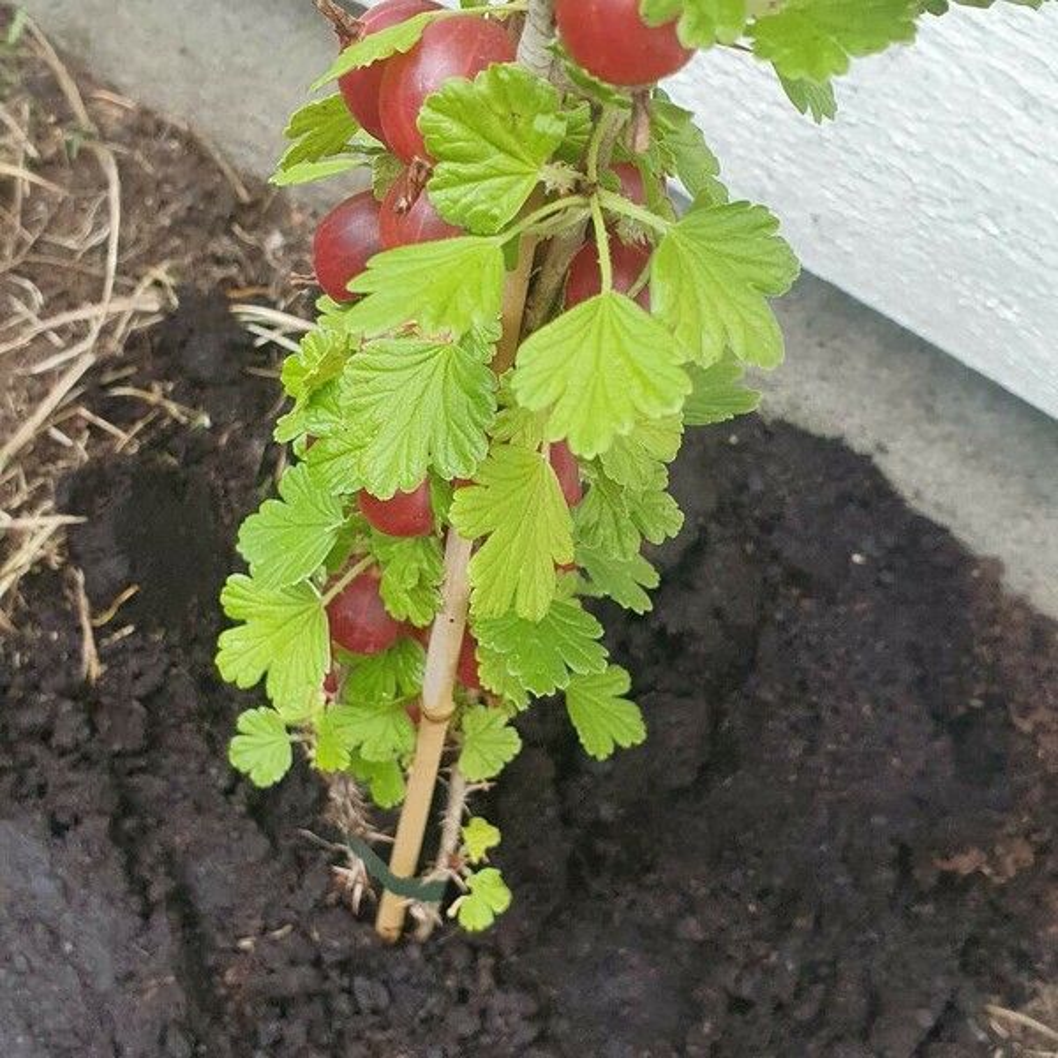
* **the green stem at (602, 244) longest dimension:** 0.024 m.
* **required jaw opening for the thin twig at (85, 632):** 0.005 m.
* **the green stem at (602, 244) est. width:** 0.003 m.
* **closer one (the thin twig at (85, 632), the bamboo stake at (445, 651)):** The bamboo stake.
* **the thin twig at (85, 632) major axis length:** 0.052 m.
* **the green lobed leaf at (600, 372) width, estimated:** 0.042 m.
